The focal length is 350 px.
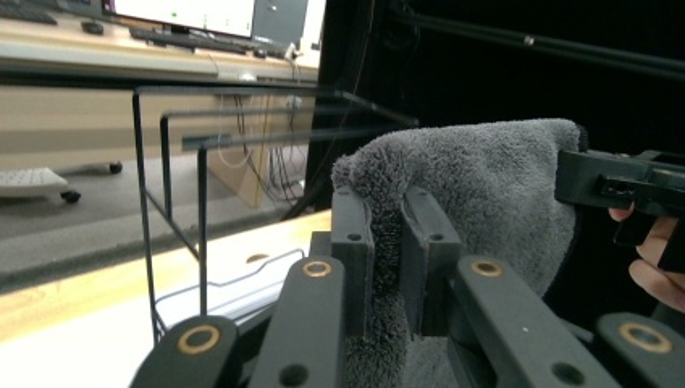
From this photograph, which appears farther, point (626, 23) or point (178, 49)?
point (178, 49)

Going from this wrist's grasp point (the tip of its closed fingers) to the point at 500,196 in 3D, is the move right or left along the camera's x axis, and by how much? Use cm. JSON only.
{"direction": "right", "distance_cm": 5.5}

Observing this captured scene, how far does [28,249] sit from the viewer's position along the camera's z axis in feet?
4.116

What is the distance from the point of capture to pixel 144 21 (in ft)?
4.797

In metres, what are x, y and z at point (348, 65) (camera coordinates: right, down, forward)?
(0.021, -0.521, 1.418)

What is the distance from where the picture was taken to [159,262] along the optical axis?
48.7 centimetres

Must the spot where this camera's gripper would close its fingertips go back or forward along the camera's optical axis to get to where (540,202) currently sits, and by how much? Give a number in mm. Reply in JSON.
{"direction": "forward", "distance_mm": 50}

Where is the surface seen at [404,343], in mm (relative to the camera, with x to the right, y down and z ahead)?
(17, 42, 98)

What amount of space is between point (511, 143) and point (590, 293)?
3.784 feet

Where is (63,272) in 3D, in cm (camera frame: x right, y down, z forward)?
(-96.3, 26.9, 119.9)

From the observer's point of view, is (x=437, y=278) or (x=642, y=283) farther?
(x=642, y=283)

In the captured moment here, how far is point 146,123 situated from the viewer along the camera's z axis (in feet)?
4.336

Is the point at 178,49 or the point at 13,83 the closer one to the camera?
the point at 13,83

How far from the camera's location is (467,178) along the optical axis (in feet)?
0.426

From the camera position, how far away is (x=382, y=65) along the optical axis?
146.3 cm

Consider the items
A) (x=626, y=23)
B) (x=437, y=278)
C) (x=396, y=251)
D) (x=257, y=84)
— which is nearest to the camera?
(x=437, y=278)

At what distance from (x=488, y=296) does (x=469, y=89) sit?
1.328 m

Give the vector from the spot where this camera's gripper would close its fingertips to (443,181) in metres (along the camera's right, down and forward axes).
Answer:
(0.025, -0.012, 0.007)

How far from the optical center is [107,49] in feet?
3.636

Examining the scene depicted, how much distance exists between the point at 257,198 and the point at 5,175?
1.032 metres

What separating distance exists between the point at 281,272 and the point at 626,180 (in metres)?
0.419

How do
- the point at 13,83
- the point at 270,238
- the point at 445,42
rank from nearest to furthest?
the point at 270,238
the point at 13,83
the point at 445,42

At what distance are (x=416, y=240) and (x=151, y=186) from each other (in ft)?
6.588

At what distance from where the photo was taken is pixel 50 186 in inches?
58.06

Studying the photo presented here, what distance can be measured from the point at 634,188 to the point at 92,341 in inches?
17.84

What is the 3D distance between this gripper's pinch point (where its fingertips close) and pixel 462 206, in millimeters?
38

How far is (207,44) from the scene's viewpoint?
1488 millimetres
